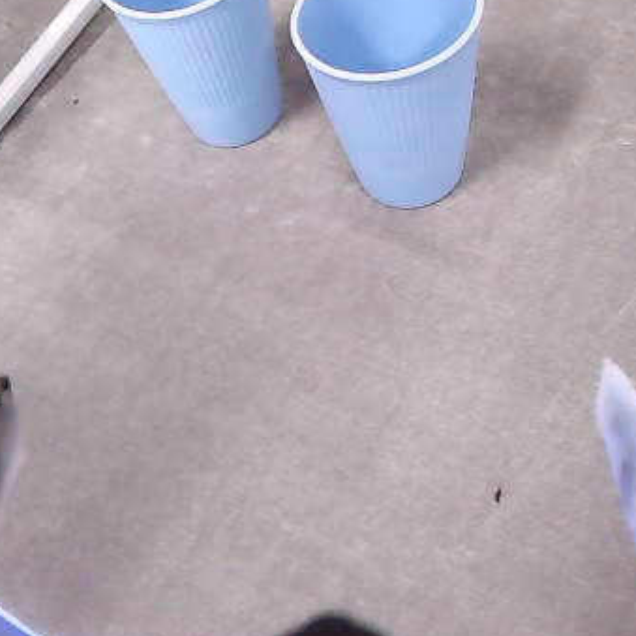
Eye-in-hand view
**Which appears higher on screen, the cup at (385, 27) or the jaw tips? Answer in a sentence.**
In the shot, the cup at (385, 27) appears higher than the jaw tips.

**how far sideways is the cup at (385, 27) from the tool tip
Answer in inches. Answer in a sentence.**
Seen from the wrist camera, the cup at (385, 27) is offset from the fingertips by 1.3 in to the right.

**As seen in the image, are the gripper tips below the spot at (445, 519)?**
No.

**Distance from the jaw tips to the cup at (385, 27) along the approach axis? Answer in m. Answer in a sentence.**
The fingertips would draw even with the cup at (385, 27) after a forward move of 0.301 m.

